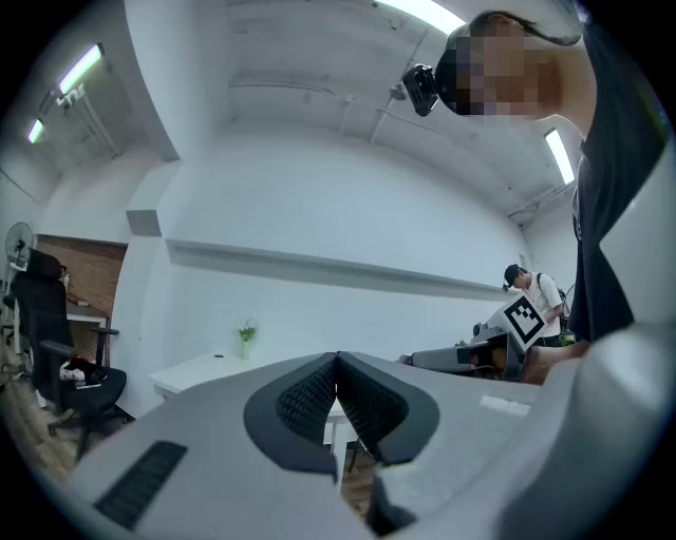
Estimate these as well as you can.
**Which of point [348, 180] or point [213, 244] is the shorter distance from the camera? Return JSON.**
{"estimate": "point [213, 244]"}

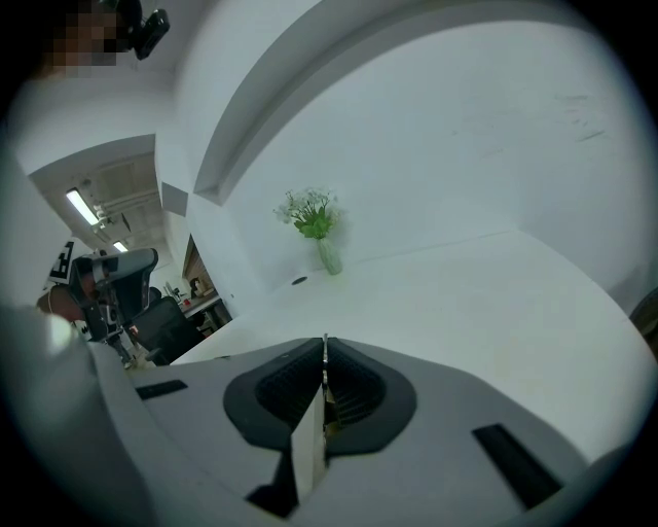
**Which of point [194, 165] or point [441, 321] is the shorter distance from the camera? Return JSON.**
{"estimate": "point [441, 321]"}

